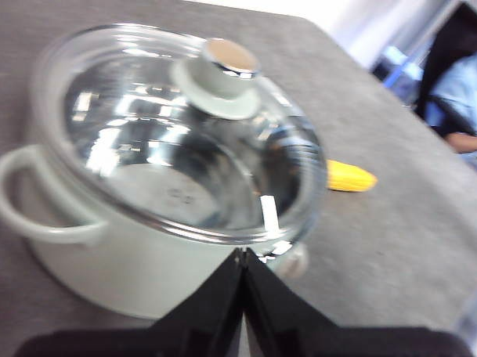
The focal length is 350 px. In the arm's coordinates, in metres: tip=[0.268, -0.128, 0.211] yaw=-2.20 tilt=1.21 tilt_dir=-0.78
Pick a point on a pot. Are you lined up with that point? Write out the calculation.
Pot: pixel (119, 267)
Where the gripper would land, going straight down: below the picture
Gap right in the picture ≈ -0.042 m
Gap up in the picture ≈ 0.056 m
Picture right, in the arm's axes = (cos(yaw), sin(yaw)) = (cos(-2.20), sin(-2.20)) = (-0.589, -0.808)
Picture up, in the arm's axes = (-sin(yaw), cos(yaw)) = (0.808, -0.589)
Move = gap right * picture right + gap up * picture up = -0.042 * (-0.589, -0.808) + 0.056 * (0.808, -0.589) = (0.070, 0.001) m
Goal = tip + move = (0.268, -0.128) + (0.070, 0.001) = (0.338, -0.127) m
Length of the move = sqrt(0.070^2 + 0.001^2) = 0.070 m
Lined up (within 0.02 m)? 0.070 >= 0.02, so no
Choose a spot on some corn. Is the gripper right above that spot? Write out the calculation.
Corn: pixel (348, 176)
Where the gripper would land, going straight down: below the picture
Gap right in the picture ≈ 0.239 m
Gap up in the picture ≈ 0.326 m
Picture right, in the arm's axes = (cos(yaw), sin(yaw)) = (cos(-2.20), sin(-2.20)) = (-0.589, -0.808)
Picture up, in the arm's axes = (-sin(yaw), cos(yaw)) = (0.808, -0.589)
Move = gap right * picture right + gap up * picture up = 0.239 * (-0.589, -0.808) + 0.326 * (0.808, -0.589) = (0.123, -0.385) m
Goal = tip + move = (0.268, -0.128) + (0.123, -0.385) = (0.391, -0.513) m
Length of the move = sqrt(0.123^2 + (-0.385)^2) = 0.404 m
Lined up (within 0.02 m)? 0.404 >= 0.02, so no
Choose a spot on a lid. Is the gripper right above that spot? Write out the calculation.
Lid: pixel (173, 133)
Where the gripper would land, going straight down: below the picture
Gap right in the picture ≈ -0.029 m
Gap up in the picture ≈ 0.241 m
Picture right, in the arm's axes = (cos(yaw), sin(yaw)) = (cos(-2.20), sin(-2.20)) = (-0.589, -0.808)
Picture up, in the arm's axes = (-sin(yaw), cos(yaw)) = (0.808, -0.589)
Move = gap right * picture right + gap up * picture up = -0.029 * (-0.589, -0.808) + 0.241 * (0.808, -0.589) = (0.212, -0.119) m
Goal = tip + move = (0.268, -0.128) + (0.212, -0.119) = (0.480, -0.247) m
Length of the move = sqrt(0.212^2 + (-0.119)^2) = 0.243 m
Lined up (within 0.02 m)? 0.243 >= 0.02, so no
